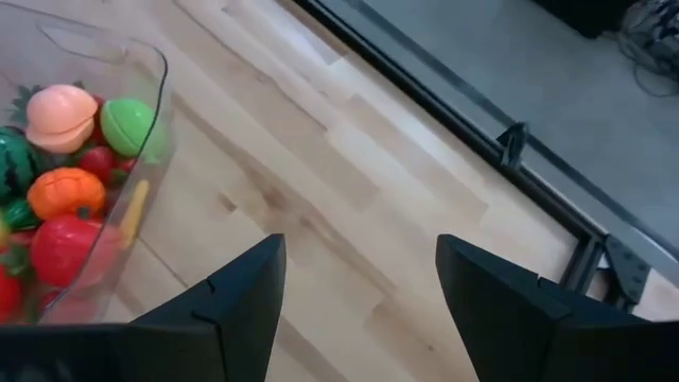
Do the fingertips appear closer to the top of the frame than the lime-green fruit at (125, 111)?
no
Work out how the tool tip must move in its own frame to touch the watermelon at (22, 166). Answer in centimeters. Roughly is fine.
left 27, down 3 and forward 17
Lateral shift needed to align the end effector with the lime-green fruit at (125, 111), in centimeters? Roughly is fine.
left 22
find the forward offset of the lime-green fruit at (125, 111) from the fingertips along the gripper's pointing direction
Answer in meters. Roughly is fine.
0.24
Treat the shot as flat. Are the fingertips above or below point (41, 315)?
above
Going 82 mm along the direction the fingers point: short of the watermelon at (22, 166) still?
yes
